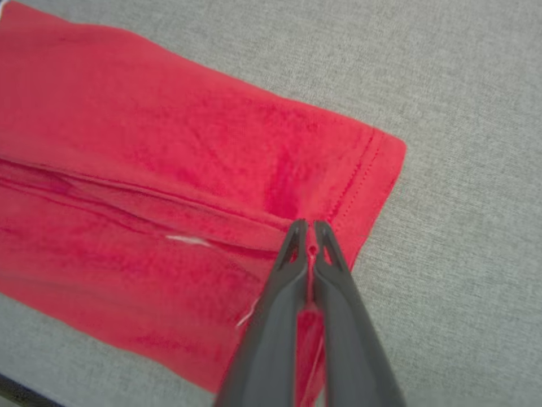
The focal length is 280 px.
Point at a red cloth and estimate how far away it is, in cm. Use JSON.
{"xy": [115, 148], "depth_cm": 13.2}
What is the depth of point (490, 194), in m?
0.137
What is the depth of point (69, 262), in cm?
12.2
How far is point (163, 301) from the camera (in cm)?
12.0
